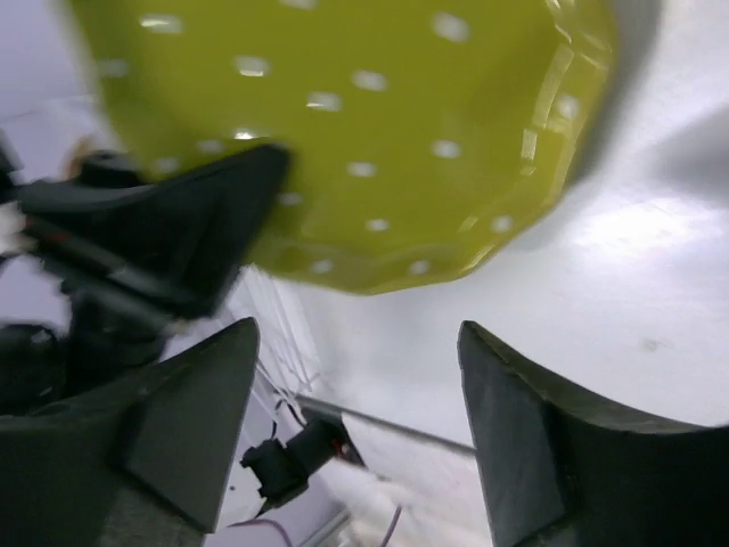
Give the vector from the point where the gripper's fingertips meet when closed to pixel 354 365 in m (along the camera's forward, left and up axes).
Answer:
(0.320, 0.015, -0.080)

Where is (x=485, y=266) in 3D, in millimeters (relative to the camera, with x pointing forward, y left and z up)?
(235, -59, 3)

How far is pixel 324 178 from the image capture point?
19.3 centimetres

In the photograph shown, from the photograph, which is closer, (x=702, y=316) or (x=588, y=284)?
(x=702, y=316)

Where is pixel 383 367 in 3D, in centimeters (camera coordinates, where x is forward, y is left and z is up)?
(41.0, -0.9, -8.8)

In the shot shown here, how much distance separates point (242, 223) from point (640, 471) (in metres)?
0.159

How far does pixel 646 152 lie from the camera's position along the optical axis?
146mm

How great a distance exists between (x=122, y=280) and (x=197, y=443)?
130mm

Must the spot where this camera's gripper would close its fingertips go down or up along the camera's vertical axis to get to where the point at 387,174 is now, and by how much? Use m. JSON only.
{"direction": "up", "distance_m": 0.060}

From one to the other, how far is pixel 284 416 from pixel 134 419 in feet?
3.158

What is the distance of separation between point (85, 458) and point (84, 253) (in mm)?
164

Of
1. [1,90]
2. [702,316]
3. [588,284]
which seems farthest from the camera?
[1,90]

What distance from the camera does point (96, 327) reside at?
0.229 m

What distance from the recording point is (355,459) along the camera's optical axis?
2.103 ft

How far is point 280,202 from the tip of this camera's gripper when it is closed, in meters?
0.061

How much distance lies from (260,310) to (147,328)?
456 mm

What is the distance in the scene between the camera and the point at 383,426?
490mm

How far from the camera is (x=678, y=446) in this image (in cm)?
4.3

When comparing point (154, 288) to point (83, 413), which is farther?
point (154, 288)

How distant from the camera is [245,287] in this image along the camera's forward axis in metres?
0.681

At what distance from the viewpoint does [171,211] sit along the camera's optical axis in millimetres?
186

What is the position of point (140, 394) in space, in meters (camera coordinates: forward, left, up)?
(0.082, 0.043, -0.023)

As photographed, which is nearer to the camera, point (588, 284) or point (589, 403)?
point (589, 403)

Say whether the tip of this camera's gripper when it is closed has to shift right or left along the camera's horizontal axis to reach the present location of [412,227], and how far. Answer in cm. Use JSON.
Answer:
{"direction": "right", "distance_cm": 2.4}

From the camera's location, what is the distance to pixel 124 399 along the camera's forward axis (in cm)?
7.9

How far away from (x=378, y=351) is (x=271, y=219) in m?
0.247

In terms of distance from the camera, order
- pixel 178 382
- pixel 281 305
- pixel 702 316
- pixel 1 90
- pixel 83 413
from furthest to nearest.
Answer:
pixel 1 90
pixel 281 305
pixel 702 316
pixel 178 382
pixel 83 413
